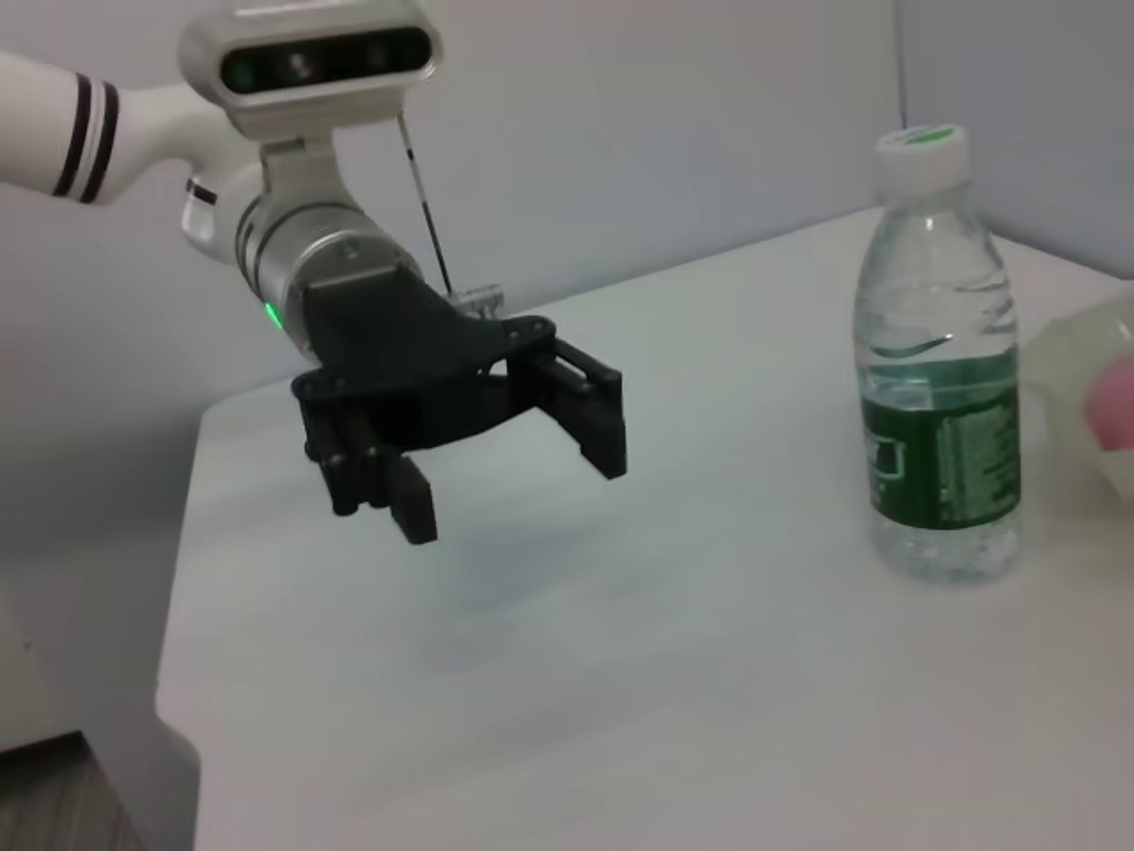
What distance is the bottle from the camera at? Report lengths in mm.
=> 397mm
How long is the bottle at its longest point? Report lengths in mm.
=> 179mm
